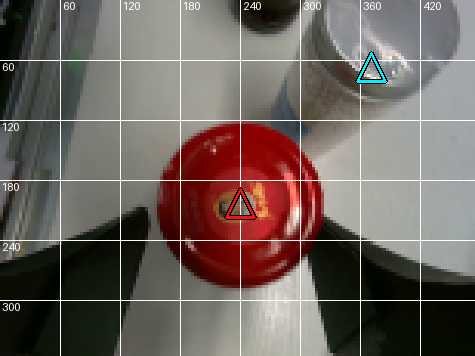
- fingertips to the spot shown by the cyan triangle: 92 mm
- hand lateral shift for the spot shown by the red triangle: Right by 7 mm
